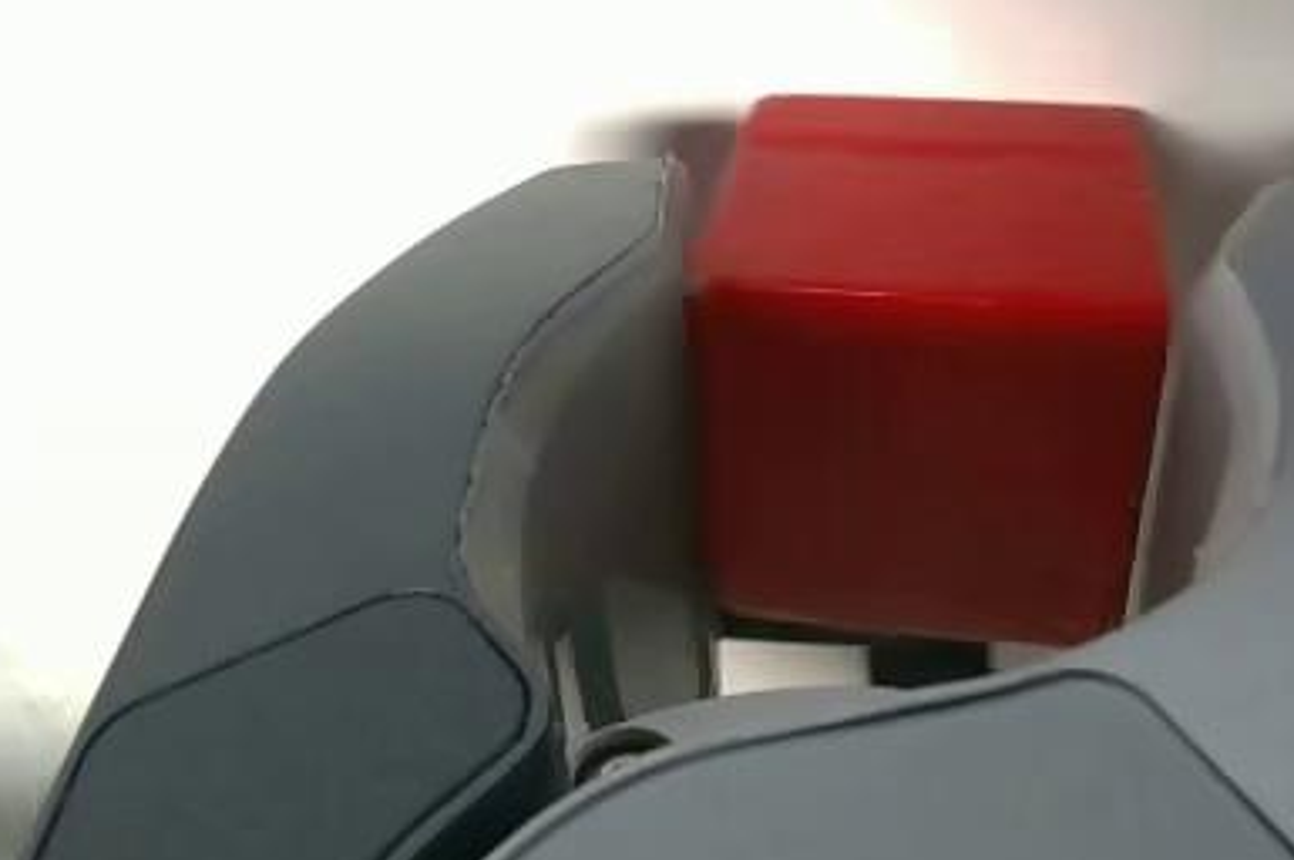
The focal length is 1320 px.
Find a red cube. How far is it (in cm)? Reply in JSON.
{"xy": [925, 277], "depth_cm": 10.8}
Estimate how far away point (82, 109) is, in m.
0.166
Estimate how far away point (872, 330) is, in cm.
10.7
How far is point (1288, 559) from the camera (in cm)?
6.7
